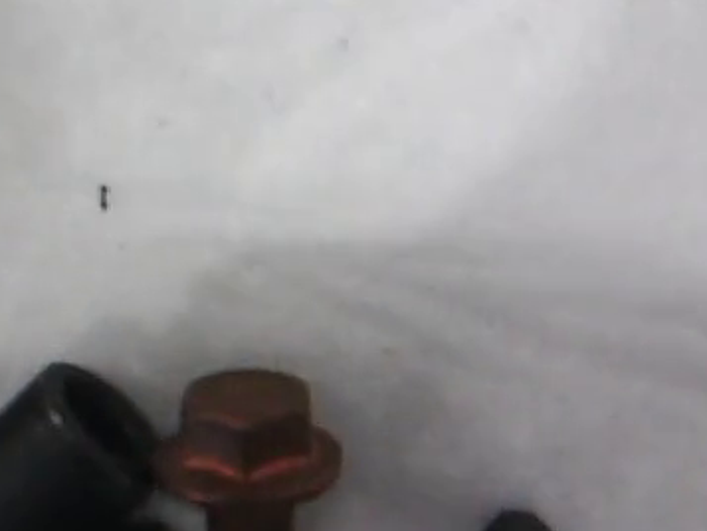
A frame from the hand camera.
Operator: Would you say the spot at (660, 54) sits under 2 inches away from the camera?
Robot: no
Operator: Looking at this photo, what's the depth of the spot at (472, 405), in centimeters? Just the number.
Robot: 11.3
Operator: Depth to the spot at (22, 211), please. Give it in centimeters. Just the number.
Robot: 10.7
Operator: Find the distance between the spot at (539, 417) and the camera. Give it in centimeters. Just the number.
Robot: 11.4
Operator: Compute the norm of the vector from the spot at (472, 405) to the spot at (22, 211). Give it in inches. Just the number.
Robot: 2.2
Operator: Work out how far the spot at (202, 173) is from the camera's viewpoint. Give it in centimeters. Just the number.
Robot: 10.7
